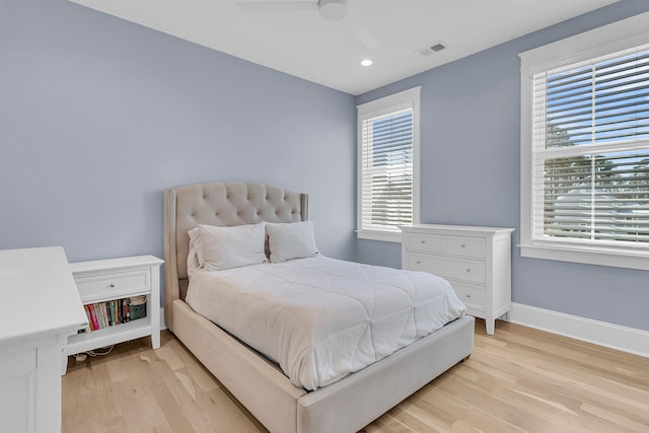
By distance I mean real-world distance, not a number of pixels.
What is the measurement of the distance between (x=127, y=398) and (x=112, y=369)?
0.44 metres

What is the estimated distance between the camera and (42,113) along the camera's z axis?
2355 millimetres

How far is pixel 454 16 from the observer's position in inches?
103

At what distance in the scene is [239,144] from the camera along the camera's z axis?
339 centimetres

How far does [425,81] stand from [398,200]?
4.57 feet

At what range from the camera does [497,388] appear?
2016mm

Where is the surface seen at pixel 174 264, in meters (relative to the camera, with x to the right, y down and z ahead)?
(-1.28, 0.41, 2.83)

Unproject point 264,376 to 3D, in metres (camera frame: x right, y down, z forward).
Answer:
(-0.29, 0.77, 1.58)

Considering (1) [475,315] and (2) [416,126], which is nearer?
(1) [475,315]

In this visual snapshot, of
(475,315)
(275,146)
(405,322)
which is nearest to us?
(405,322)

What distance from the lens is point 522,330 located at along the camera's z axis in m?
2.91

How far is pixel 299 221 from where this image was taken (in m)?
3.75

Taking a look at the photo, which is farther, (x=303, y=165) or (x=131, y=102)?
(x=303, y=165)

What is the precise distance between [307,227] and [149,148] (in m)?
1.59

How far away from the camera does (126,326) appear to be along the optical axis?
249 centimetres

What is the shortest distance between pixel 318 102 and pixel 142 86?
1.99m

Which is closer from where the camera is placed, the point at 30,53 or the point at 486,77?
the point at 30,53

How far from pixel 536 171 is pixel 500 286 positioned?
1068mm

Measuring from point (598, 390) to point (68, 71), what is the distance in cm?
416

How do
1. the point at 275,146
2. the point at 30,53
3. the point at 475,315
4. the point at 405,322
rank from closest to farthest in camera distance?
the point at 405,322 → the point at 30,53 → the point at 475,315 → the point at 275,146

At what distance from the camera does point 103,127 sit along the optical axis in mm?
2592

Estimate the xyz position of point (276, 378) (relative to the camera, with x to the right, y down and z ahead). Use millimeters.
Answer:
(-225, 759, 1542)

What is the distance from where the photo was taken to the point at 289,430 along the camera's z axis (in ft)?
4.68
